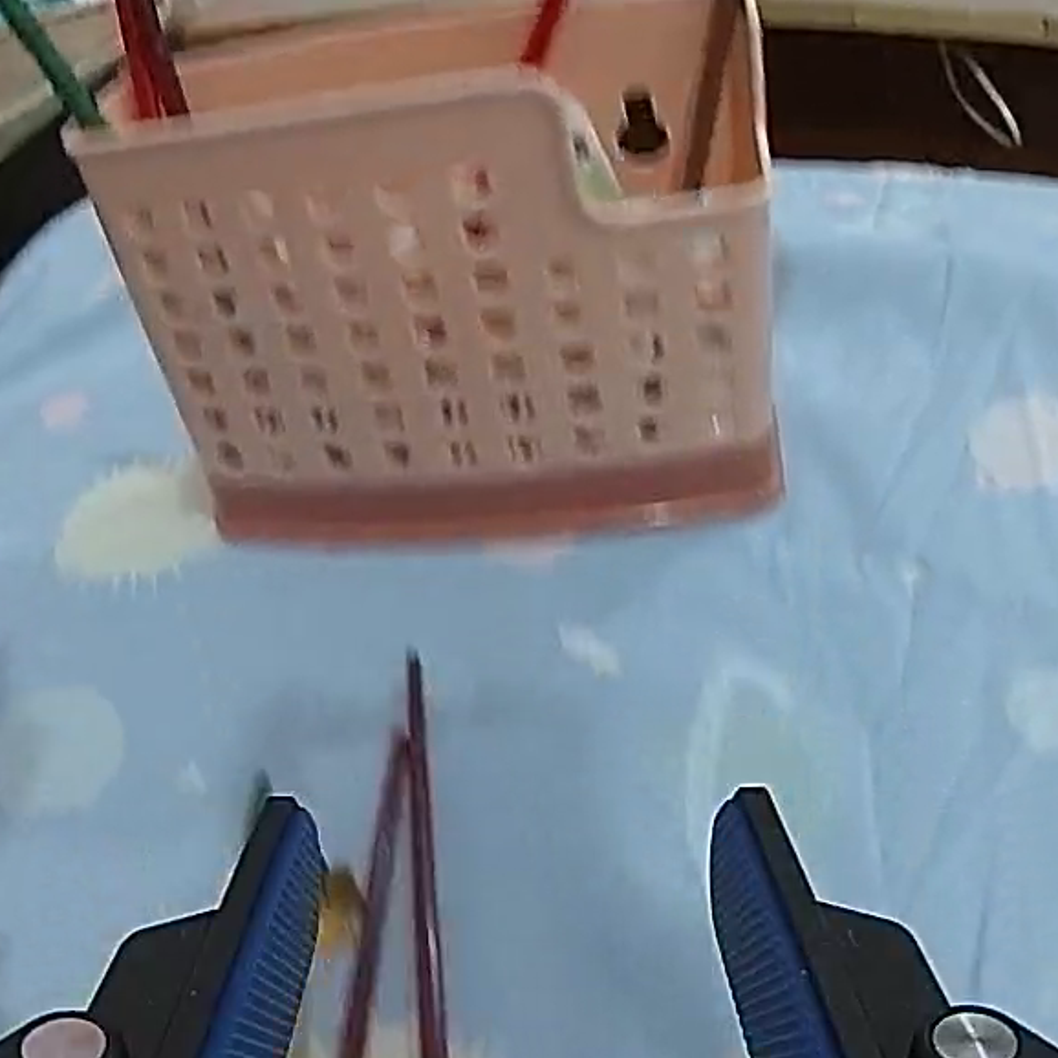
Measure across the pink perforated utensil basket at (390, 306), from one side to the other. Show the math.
Real size ≈ 16.0 cm
Edge pixels: (407, 17), (447, 541)
Size in pixels = sqrt((447 - 407)^2 + (541 - 17)^2) = 526 px
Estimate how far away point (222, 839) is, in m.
0.287
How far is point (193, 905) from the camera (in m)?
0.273
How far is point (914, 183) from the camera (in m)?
0.487
